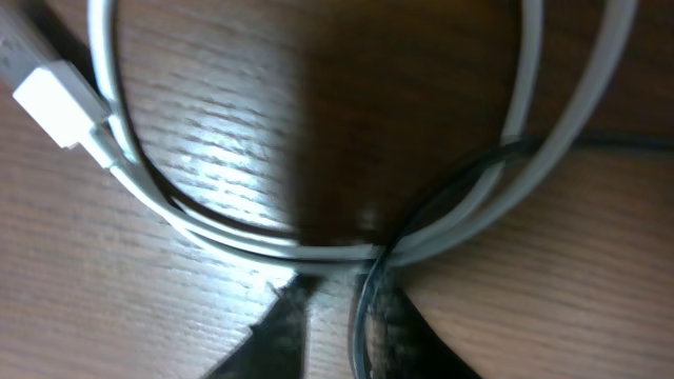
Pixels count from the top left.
Depth comparison of the spot at pixel (524, 313) and the spot at pixel (238, 114): the farther is the spot at pixel (524, 313).
The segment joining the spot at pixel (416, 299) and the spot at pixel (303, 214) has a length of 0.042 m.
The range from the camera to the spot at pixel (303, 214) is 0.088 m.
Measured from the camera, the spot at pixel (605, 324) is 0.100 m away.
Along the camera's viewing axis, the spot at pixel (416, 299) is 0.099 m out.
The distance from the camera to the spot at pixel (437, 185) comes out to 0.083 m.
